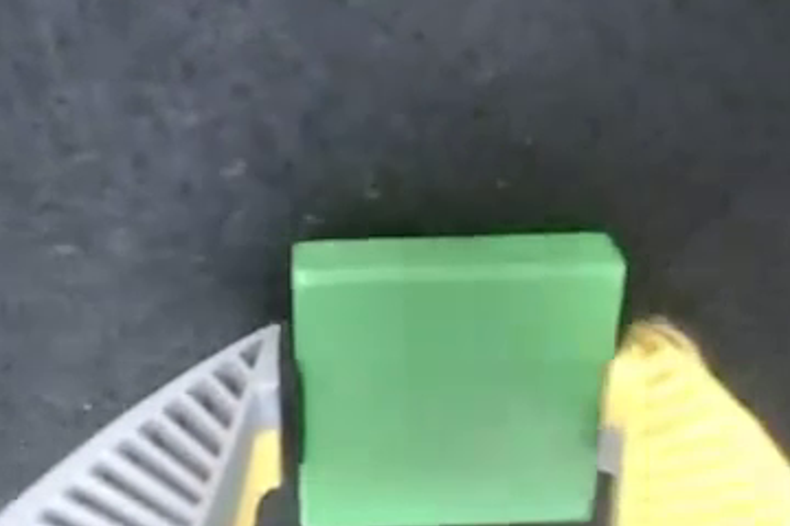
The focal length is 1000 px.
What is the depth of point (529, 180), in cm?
10.7
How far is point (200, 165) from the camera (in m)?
0.106
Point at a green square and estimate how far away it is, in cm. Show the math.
Location: (457, 428)
Endpoints: (298, 387), (603, 376)
Apparent size = sqrt((603 - 298)^2 + (387 - 376)^2) = 305 px
True size: about 3.3 cm
Distance = focal length * true size / apparent size = 1000 * 3.3 / 305 = 10.8 cm
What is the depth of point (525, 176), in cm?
10.7
